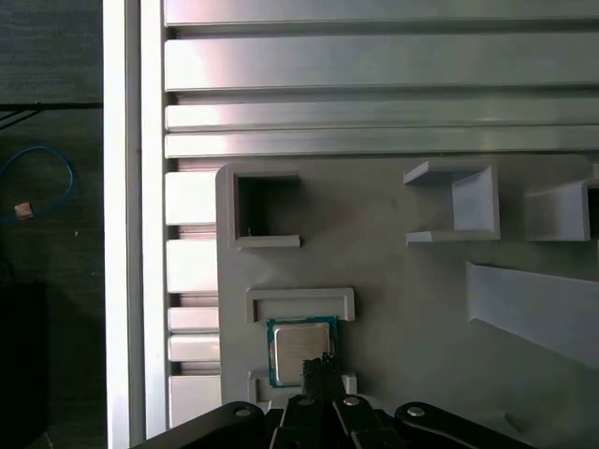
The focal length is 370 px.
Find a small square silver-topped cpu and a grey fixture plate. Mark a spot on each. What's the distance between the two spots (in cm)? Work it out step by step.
Small square silver-topped cpu: pixel (300, 341), depth ≈ 19.5 cm
Grey fixture plate: pixel (413, 346), depth ≈ 20.9 cm
Offset across the image ≈ 6.4 cm
Depth offset = 20.9 - 19.5 = 1.4 cm
Straight-line distance = sqrt(offset across the image^2 + depth offset^2) = sqrt(6.4^2 + 1.4^2) = 6.6 cm
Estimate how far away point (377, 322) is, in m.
0.210
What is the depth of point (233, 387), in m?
0.208
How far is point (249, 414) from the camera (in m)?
0.102
